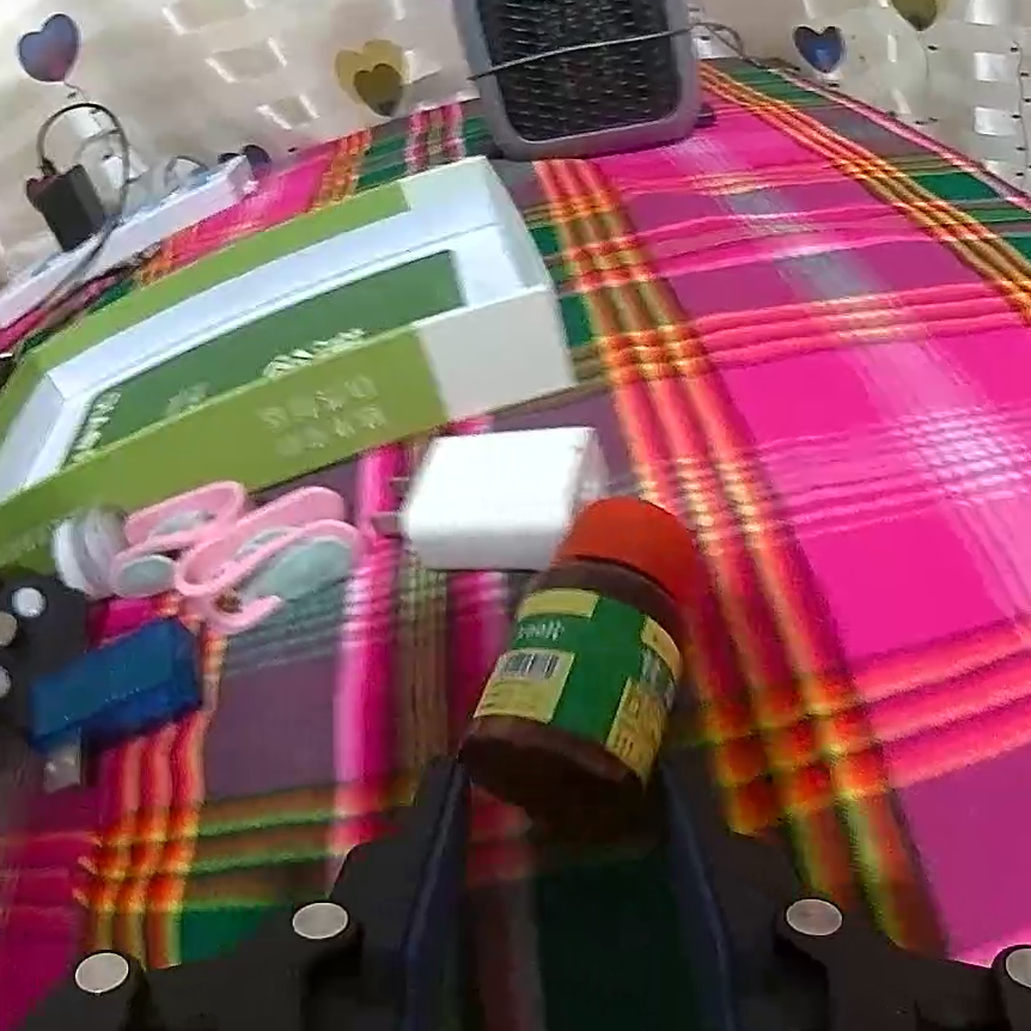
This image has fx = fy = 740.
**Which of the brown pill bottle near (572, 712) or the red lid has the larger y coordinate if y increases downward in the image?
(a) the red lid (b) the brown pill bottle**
(b) the brown pill bottle

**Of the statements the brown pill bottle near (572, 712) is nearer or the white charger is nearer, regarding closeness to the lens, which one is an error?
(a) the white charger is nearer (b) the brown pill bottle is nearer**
(a) the white charger is nearer

